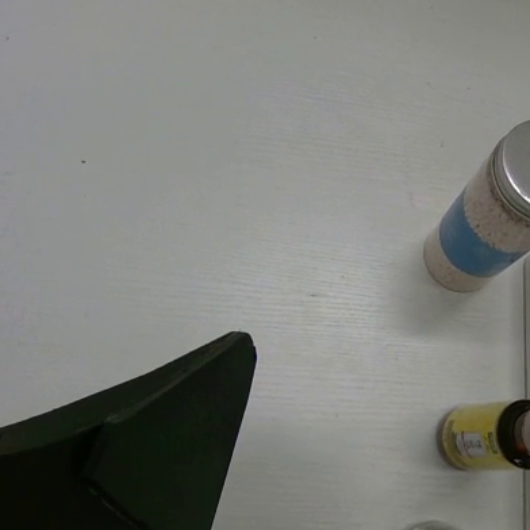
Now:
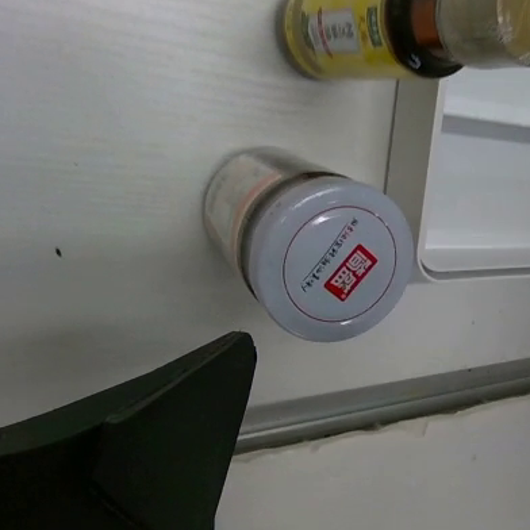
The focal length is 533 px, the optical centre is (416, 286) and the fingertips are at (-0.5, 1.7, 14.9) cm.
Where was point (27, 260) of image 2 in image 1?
out of view
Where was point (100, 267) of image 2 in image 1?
out of view
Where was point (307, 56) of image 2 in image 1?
[457, 457]
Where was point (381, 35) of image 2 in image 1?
[497, 447]
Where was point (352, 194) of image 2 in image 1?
out of view
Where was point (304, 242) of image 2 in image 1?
out of view
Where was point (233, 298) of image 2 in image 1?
out of view
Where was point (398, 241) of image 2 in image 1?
out of view
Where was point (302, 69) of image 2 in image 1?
[454, 464]
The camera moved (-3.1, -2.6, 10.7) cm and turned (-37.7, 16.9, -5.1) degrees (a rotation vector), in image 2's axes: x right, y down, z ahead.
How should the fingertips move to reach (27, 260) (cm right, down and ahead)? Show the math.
Same point in image 1: out of view, so can't triangulate
Depth ≈ 22.2 cm
Right of the camera ≈ -16.5 cm
Down from the camera ≈ -1.1 cm
Offset = (right, down, depth) - fingertips = (-16.5, -1.1, 22.2) - (-0.5, 1.7, 14.9) = (-16.0, -2.8, 7.3) cm
Between the fingers? no
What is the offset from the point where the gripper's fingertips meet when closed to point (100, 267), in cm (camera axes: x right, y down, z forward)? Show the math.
Same point in image 1: out of view, so can't triangulate
Depth ≈ 23.7 cm
Right of the camera ≈ -14.2 cm
Down from the camera ≈ -0.9 cm
Offset = (right, down, depth) - fingertips = (-14.2, -0.9, 23.7) - (-0.5, 1.7, 14.9) = (-13.7, -2.6, 8.8) cm
Between the fingers? no
